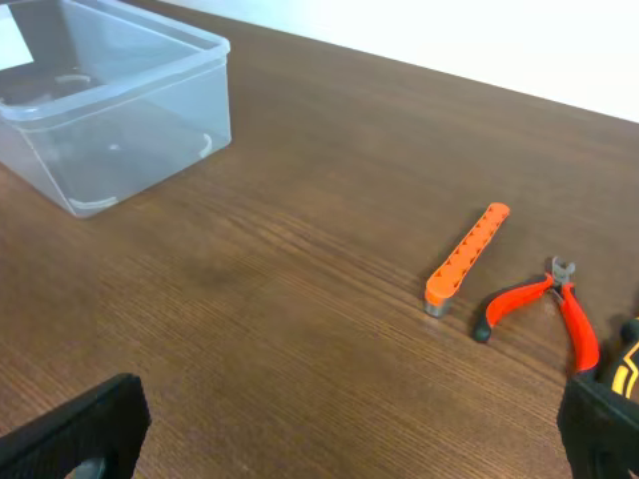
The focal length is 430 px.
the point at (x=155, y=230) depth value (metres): 0.354
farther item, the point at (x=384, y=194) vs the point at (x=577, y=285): point at (x=384, y=194)
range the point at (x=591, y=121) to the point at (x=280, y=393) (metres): 0.491
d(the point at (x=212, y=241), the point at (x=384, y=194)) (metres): 0.155
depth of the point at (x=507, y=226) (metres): 0.357
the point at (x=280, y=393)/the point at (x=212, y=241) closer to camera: point at (x=280, y=393)
